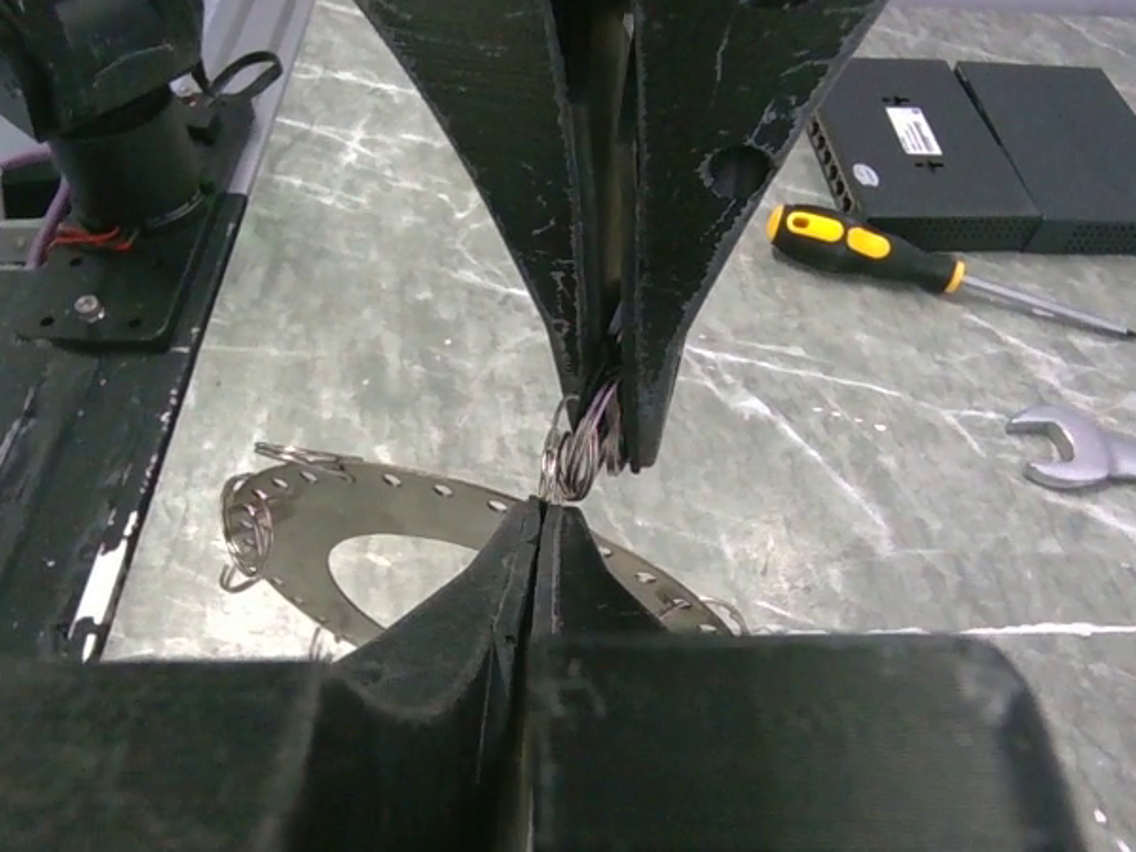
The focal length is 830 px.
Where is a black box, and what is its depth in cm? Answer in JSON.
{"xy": [1116, 200], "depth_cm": 46.0}
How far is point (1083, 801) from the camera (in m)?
0.292
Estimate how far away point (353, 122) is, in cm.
50.5
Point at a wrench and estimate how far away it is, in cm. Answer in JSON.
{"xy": [1104, 456], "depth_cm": 37.3}
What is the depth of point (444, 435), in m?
0.370
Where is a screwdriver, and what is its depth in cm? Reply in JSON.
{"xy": [824, 238], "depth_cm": 42.8}
